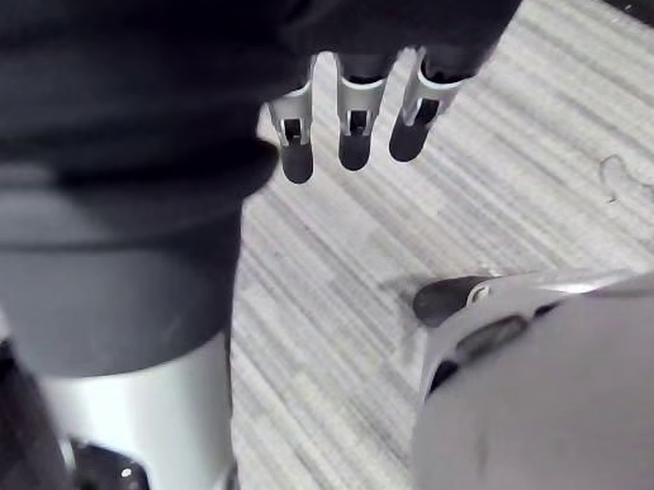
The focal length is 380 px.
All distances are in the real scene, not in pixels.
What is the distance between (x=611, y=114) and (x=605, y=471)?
0.561m

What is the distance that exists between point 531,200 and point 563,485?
51.0cm

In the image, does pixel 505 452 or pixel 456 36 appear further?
pixel 505 452

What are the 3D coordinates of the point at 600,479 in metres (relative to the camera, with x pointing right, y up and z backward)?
(0.077, -0.066, -0.110)

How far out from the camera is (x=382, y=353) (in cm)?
63.5

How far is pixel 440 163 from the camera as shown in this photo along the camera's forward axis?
0.616 meters

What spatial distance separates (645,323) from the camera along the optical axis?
0.339 feet

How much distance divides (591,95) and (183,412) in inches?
25.52

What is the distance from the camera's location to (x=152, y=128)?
0.047m

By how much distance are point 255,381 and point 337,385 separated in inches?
7.02

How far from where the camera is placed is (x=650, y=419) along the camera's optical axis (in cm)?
11.2

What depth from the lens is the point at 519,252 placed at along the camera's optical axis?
56.2 cm

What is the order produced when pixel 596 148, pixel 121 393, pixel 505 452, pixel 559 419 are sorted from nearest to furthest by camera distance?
pixel 121 393 → pixel 559 419 → pixel 505 452 → pixel 596 148

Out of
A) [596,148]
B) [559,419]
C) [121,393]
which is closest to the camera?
[121,393]

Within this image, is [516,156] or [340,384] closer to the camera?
[516,156]

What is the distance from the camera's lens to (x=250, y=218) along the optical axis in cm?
76.7

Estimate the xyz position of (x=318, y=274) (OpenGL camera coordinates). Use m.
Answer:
(-0.014, -0.053, -0.696)

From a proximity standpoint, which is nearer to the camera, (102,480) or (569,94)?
(102,480)

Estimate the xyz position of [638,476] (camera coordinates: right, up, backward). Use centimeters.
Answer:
(8.2, -6.1, -10.3)

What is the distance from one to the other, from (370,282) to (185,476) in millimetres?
598

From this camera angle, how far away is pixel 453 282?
0.533 m

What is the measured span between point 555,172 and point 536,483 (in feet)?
1.710

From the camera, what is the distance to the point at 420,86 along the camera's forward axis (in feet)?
0.442
